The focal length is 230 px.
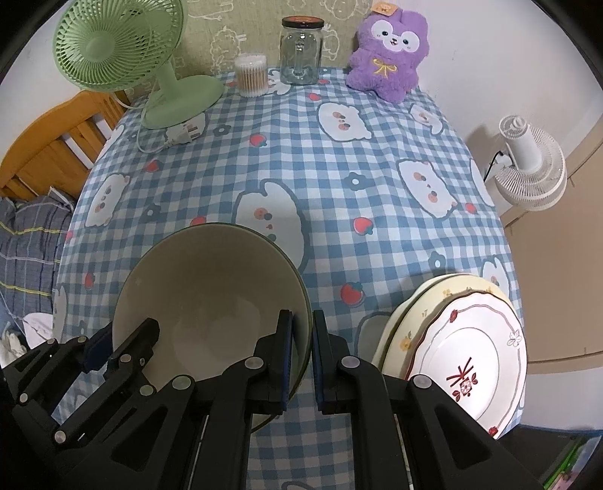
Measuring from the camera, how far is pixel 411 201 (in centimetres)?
26.5

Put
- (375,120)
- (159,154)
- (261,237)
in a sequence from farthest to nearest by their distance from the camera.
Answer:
(375,120) → (159,154) → (261,237)

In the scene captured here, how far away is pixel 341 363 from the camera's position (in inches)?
3.03

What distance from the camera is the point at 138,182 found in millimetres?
263

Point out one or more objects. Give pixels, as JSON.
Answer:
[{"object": "white fan", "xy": [528, 166]}]

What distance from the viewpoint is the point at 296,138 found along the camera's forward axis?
29.3 centimetres

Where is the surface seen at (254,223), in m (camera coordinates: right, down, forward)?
(-0.049, -0.038, 0.246)

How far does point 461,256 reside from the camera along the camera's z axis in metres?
0.24

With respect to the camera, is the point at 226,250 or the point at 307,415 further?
the point at 307,415

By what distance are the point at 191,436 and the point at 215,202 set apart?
0.799 feet

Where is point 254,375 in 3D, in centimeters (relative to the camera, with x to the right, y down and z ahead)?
(-1.5, 4.0, 7.2)

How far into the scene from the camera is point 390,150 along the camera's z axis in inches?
11.47

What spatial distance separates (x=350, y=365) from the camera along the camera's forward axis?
75mm

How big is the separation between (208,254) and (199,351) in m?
0.07

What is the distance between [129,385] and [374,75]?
0.50m

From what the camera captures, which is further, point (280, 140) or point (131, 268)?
point (280, 140)

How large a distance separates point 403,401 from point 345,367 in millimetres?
25

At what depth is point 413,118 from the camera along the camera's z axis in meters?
0.33
